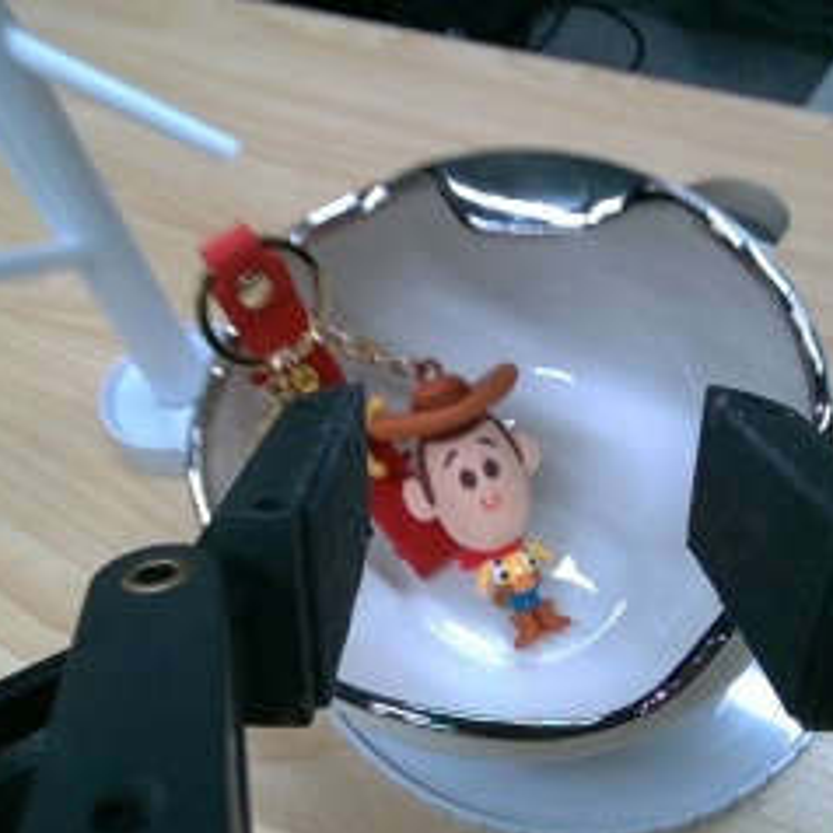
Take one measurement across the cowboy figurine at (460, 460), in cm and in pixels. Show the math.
Physical size ≈ 5.8 cm
Edges: (438, 380), (499, 603)
Size in the image = sqrt((499 - 438)^2 + (603 - 380)^2) = 231 px
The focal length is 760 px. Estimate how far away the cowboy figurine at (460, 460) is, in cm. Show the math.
Depth = focal length * physical size / size in the image = 760 * 5.8 / 231 = 19.1 cm
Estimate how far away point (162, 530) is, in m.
0.252
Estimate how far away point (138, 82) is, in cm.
42.4
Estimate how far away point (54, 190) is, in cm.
19.5
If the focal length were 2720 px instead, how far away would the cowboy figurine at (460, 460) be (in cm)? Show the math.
Depth = focal length * physical size / size in the image = 2720 * 5.8 / 231 = 68.3 cm
